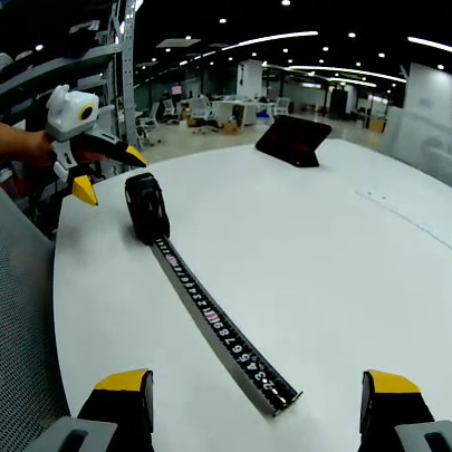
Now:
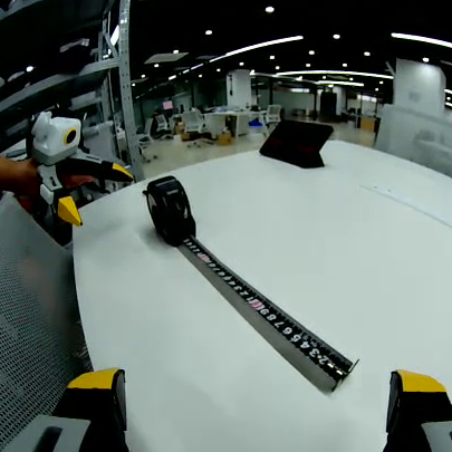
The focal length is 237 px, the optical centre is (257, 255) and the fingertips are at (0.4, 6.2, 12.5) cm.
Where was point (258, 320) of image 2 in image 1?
[211, 335]
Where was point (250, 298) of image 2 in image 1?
[207, 309]
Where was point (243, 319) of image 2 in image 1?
[199, 332]
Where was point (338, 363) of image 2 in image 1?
[282, 390]
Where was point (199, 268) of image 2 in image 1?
[166, 271]
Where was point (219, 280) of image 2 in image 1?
[181, 287]
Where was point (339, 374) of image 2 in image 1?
[282, 402]
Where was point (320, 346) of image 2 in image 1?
[267, 370]
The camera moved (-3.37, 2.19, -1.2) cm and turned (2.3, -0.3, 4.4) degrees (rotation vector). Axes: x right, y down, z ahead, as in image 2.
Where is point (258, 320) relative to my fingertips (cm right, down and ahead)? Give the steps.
Same point in image 1: (211, 335)
Lens distortion: small
Corrected for the turn = (211, 335) rotated by (-2.3, 0.3, -4.4) degrees = (218, 349)
Shift in x = 218 − 258 = -40 px
Pixels from centre = 218 − 257 = -39 px
Depth = (focal length × move right − pixels from centre × move ahead) / shift = (237 × (-3.37) − (-39) × (-1.2)) / (-40) = (-798.69 − 46.8) / (-40) = -845.49 / (-40) = 21.1 cm
Right of the camera ≈ 0.1 cm
Down from the camera ≈ 6.0 cm
Offset = (right, down, depth) − fingertips = (0.1, 6.0, 21.1) − (0.4, 6.2, 12.5) = (-0.3, -0.2, 8.6) cm
Is that point where the fingertips would close? no
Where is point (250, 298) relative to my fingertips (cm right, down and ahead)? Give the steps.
Same point in image 1: (207, 309)
Lens distortion: small
Corrected for the turn = (207, 309) rotated by (-2.3, 0.3, -4.4) degrees = (212, 323)
Shift in x = 212 − 250 = -38 px
Pixels from centre = 212 − 257 = -45 px
Depth = (focal length × move right − pixels from centre × move ahead) / shift = (237 × (-3.37) − (-45) × (-1.2)) / (-38) = (-798.69 − 54) / (-38) = -852.69 / (-38) = 22.4 cm
Right of the camera = (x − centre x) × depth / focal length = (250 − 257) × 22.4 / 237 = -0.7 cm
Down from the camera = (y − centre y) × depth / focal length = (298 − 255) × 22.4 / 237 = 4.1 cm
Offset = (right, down, depth) − fingertips = (-0.7, 4.1, 22.4) − (0.4, 6.2, 12.5) = (-1.1, -2.1, 9.9) cm
Is that point where the fingertips would close? no
